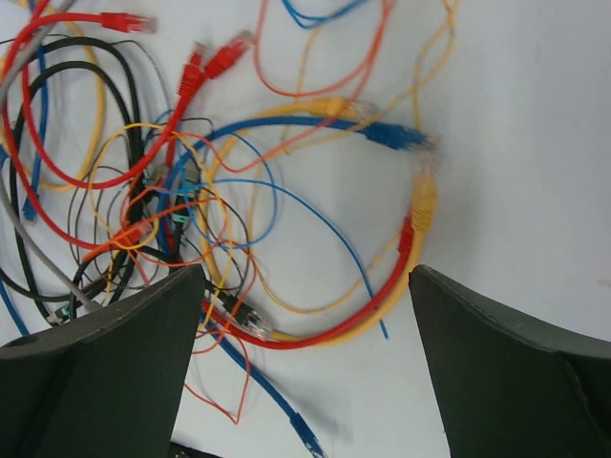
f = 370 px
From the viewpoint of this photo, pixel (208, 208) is 11.8 inches away.
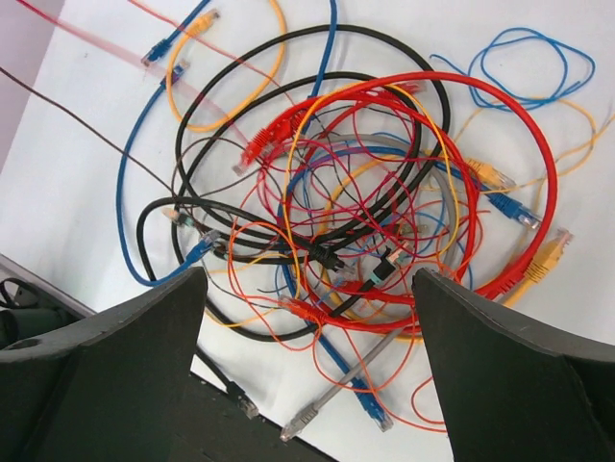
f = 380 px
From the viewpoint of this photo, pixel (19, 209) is 22.2 inches away.
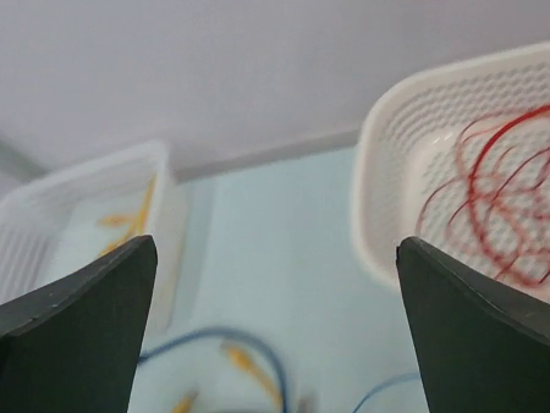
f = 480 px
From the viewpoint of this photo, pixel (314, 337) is 19.4 inches away.
